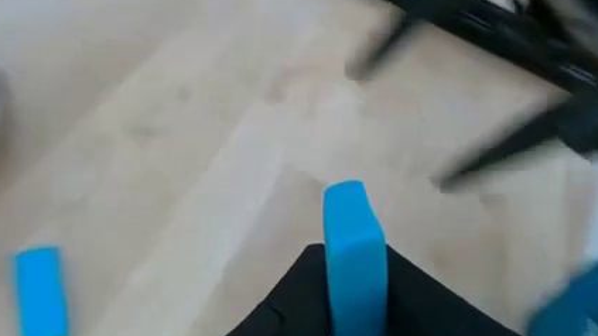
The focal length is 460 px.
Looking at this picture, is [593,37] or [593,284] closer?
[593,37]

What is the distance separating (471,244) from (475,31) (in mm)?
276

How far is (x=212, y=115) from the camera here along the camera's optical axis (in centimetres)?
35.7

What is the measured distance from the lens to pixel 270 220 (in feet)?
1.033

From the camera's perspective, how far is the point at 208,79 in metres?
0.378

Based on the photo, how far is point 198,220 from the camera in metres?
0.301

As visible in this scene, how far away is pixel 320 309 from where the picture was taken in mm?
72

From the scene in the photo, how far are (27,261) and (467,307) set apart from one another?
250 mm

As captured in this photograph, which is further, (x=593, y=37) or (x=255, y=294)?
(x=255, y=294)

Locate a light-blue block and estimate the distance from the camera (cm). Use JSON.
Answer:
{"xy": [351, 261], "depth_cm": 8.0}

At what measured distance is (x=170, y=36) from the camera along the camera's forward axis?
397 millimetres

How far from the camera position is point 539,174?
418 millimetres

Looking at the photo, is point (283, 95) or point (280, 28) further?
point (280, 28)

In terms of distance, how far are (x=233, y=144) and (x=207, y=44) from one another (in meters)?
0.112

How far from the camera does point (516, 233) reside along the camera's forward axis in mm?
366

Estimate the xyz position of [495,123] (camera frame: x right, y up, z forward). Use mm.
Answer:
(191, 43, 445)

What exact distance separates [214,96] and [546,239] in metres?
0.295

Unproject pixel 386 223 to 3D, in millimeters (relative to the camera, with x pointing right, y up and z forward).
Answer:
(65, -42, 339)
